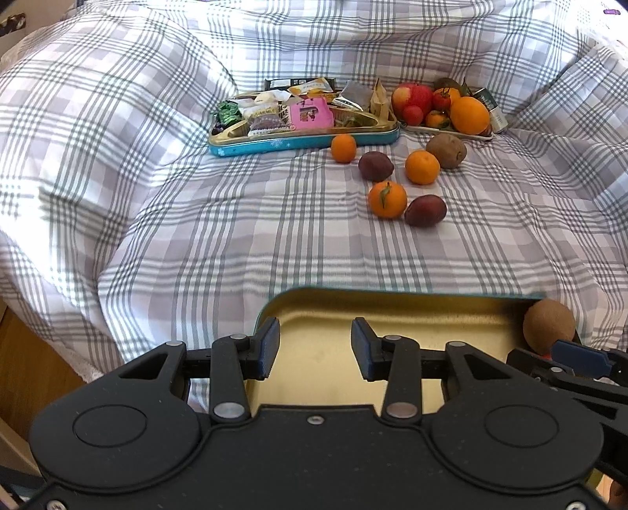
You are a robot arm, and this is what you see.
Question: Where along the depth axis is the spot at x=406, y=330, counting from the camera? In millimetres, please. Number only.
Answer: 238

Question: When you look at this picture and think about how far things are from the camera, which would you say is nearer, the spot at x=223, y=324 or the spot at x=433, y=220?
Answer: spot at x=223, y=324

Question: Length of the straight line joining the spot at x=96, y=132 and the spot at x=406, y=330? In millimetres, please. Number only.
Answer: 420

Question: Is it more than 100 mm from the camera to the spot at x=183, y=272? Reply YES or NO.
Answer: YES

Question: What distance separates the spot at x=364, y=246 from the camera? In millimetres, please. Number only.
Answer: 282

